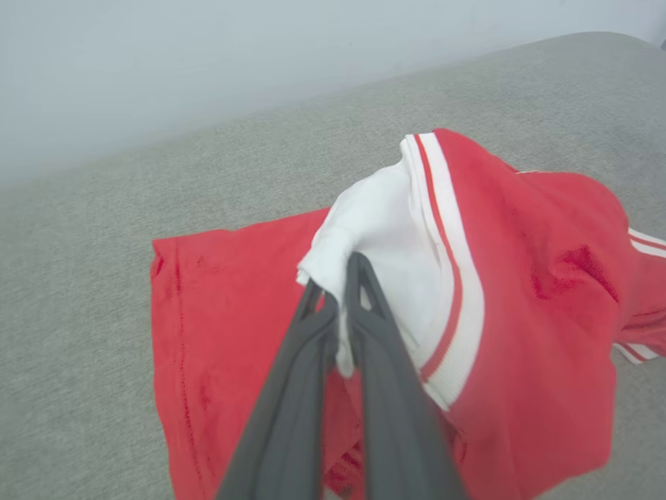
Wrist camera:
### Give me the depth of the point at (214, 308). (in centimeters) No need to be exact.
Its depth is about 23cm.

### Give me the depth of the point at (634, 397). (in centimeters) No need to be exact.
Its depth is about 20cm.

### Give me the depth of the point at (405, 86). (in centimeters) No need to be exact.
Its depth is about 38cm.

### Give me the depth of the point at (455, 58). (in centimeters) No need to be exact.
Its depth is about 60cm.

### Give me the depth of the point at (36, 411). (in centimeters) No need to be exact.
Its depth is about 21cm.

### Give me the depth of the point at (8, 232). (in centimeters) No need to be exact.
Its depth is about 30cm.

